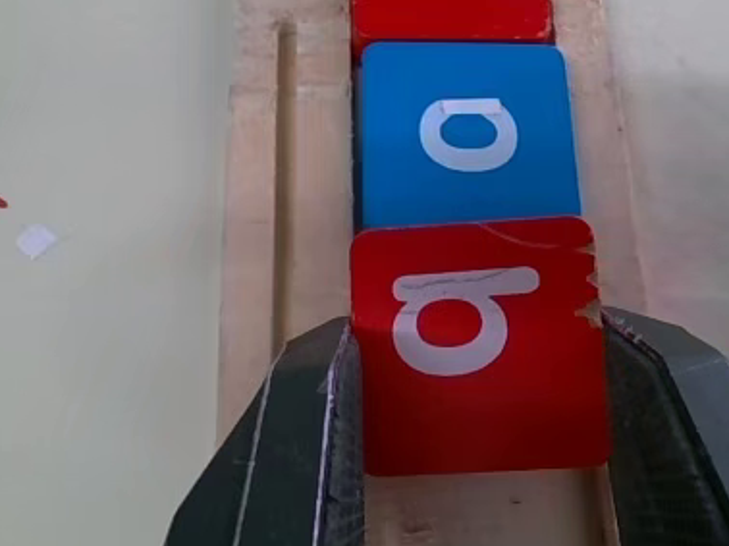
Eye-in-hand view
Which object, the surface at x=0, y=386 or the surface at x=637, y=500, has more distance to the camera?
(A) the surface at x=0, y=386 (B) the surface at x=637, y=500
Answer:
A
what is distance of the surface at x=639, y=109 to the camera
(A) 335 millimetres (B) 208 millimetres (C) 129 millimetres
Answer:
C
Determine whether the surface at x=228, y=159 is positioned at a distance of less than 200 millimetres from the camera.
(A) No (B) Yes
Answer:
B
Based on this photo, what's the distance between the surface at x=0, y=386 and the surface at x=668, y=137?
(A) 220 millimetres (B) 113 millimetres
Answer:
B
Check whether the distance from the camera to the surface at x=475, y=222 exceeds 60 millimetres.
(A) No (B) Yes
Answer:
B
